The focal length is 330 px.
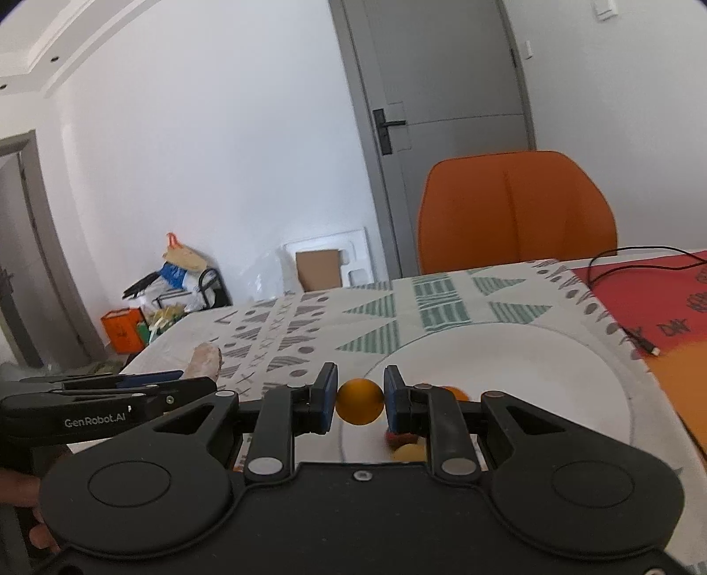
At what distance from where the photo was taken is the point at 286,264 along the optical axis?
1620 millimetres

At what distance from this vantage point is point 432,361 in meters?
0.266

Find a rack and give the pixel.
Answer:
(176,288)

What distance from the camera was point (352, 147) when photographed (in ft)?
4.737

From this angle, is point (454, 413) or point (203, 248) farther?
point (203, 248)

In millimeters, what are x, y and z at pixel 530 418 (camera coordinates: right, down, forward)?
(43, 33, 73)

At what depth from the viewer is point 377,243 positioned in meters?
1.636

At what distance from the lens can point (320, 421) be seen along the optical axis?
3.47 inches

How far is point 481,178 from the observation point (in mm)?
639

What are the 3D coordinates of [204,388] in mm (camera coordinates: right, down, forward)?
(-91, 55, 168)

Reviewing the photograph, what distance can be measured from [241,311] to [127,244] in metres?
1.905

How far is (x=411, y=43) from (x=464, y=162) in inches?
39.81

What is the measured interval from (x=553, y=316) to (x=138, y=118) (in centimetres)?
220.2

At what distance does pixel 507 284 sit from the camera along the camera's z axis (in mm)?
397

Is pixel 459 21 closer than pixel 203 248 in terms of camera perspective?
Yes

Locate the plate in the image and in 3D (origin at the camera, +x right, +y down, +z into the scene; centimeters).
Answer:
[530, 367], at (13.5, 6.1, 23.5)

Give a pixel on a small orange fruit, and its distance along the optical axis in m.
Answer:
(359, 401), 0.115 m

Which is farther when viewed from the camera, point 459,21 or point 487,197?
point 459,21

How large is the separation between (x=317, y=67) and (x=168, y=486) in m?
1.669

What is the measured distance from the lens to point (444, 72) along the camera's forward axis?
1224mm
